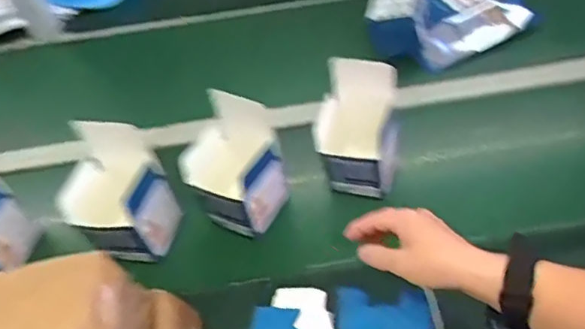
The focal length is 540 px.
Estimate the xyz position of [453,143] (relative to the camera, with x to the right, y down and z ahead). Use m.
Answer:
(0.274, -0.035, 0.899)

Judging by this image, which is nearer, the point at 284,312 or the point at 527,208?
the point at 284,312

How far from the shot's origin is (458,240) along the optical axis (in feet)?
1.538

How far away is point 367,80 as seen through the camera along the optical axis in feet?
2.239

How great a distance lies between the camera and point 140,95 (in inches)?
43.81

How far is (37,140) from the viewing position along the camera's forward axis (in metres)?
1.138

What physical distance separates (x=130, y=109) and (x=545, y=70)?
2.583 ft

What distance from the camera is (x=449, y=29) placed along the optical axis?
0.879m

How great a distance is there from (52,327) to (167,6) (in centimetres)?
91.3

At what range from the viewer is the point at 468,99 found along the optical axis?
2.755 ft

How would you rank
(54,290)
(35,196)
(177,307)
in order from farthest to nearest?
(35,196), (177,307), (54,290)

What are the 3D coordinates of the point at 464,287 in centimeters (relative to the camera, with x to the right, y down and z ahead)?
(14.5, 10.2, 44.9)

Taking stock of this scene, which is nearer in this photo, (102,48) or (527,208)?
(527,208)

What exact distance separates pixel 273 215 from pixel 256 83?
408 millimetres

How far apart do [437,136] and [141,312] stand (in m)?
0.550

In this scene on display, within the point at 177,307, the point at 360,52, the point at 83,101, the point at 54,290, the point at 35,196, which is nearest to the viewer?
the point at 54,290

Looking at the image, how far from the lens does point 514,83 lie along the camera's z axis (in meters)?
0.830

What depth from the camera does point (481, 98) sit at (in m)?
0.839

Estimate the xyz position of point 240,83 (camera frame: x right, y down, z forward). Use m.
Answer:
(-0.098, -0.160, 1.079)

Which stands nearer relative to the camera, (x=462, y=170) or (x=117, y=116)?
(x=462, y=170)

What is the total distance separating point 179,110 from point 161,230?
1.476 ft

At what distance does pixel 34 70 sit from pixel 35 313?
27.37 inches

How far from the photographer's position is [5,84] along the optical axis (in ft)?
3.513
